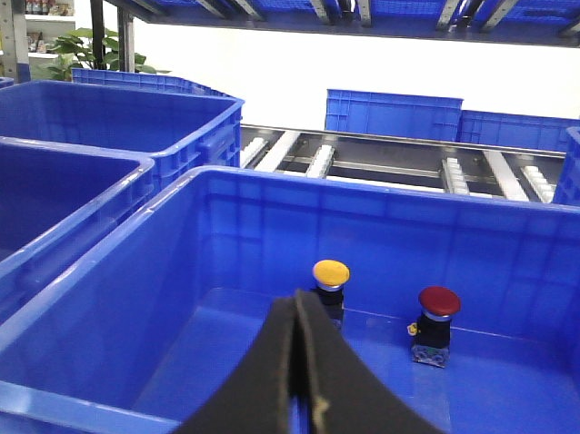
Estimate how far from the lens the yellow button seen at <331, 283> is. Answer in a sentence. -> The range from the camera to the yellow button seen at <331, 283> is 43.3 centimeters.
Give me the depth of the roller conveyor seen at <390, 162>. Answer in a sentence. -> The camera sees the roller conveyor seen at <390, 162> at a depth of 105.0 centimeters.
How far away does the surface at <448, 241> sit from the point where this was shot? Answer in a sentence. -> The distance from the camera to the surface at <448, 241> is 43.8 centimeters.
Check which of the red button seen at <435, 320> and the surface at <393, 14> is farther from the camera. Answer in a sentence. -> Between the red button seen at <435, 320> and the surface at <393, 14>, the greater distance from the camera belongs to the surface at <393, 14>.
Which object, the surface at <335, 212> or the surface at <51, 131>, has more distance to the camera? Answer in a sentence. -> In terms of distance to the camera, between the surface at <335, 212> and the surface at <51, 131> the larger belongs to the surface at <51, 131>.
